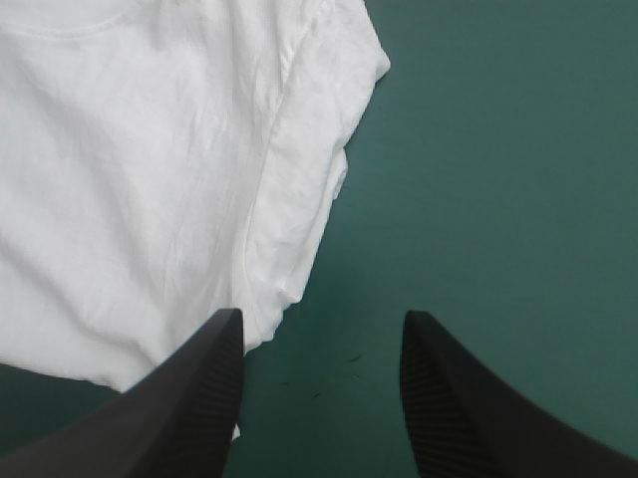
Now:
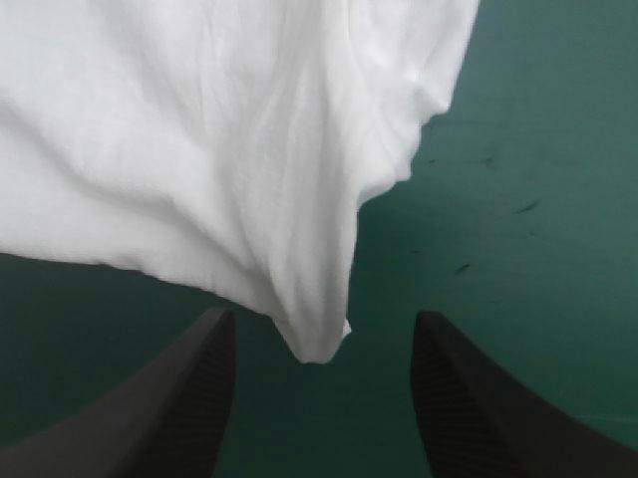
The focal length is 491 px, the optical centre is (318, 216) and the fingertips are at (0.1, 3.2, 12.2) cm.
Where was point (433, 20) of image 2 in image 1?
[291, 255]
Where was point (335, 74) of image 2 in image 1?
[235, 282]
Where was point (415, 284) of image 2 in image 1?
[285, 405]
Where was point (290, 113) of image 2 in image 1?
[211, 299]
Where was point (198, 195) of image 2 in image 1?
[154, 340]
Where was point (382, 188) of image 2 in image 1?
[255, 344]
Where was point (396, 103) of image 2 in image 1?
[266, 298]
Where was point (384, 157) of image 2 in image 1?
[255, 328]
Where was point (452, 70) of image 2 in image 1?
[303, 279]
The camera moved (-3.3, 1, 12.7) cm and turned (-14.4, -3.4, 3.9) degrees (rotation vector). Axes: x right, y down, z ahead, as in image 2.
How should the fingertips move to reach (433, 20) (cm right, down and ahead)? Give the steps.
Match in image 1: (291, 255)
Lens distortion: small
With the camera's turn undone = (291, 255) rotated by (14.4, 3.4, -3.9) degrees = (319, 132)
Shift in x = 319 − 433 = -114 px
Pixels from centre = 319 − 318 = 1 px
Depth = (focal length × move right − pixels from centre × move ahead) / shift = (491 × (-3.3) − 1 × 12.7) / (-114) = (-1620.3 − 12.7) / (-114) = -1633 / (-114) = 14.3 cm
Right of the camera = (x − centre x) × depth / focal length = (433 − 318) × 14.3 / 491 = 3.3 cm
Down from the camera = (y − centre y) × depth / focal length = (20 − 216) × 14.3 / 491 = -5.7 cm
Offset = (right, down, depth) − fingertips = (3.3, -5.7, 14.3) − (0.1, 3.2, 12.2) = (3.2, -8.9, 2.1) cm
Would closing now pinch that exact spot? no
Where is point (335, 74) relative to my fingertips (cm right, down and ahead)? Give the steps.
Match in image 1: (235, 282)
Lens distortion: small
With the camera's turn undone = (235, 282) rotated by (14.4, 3.4, -3.9) degrees = (265, 162)
Shift in y = 162 − 74 = 88 px
Pixels from centre = 162 − 216 = -54 px
Depth = (focal length × move down − pixels from centre × move ahead) / shift = (491 × 1 − (-54) × 12.7) / 88 = (491 − (-685.8)) / 88 = 1176.8 / 88 = 13.4 cm
Right of the camera = (x − centre x) × depth / focal length = (335 − 318) × 13.4 / 491 = 0.5 cm
Down from the camera = (y − centre y) × depth / focal length = (74 − 216) × 13.4 / 491 = -3.9 cm
Offset = (right, down, depth) − fingertips = (0.5, -3.9, 13.4) − (0.1, 3.2, 12.2) = (0.4, -7.1, 1.2) cm
Would closing now pinch that exact spot? no
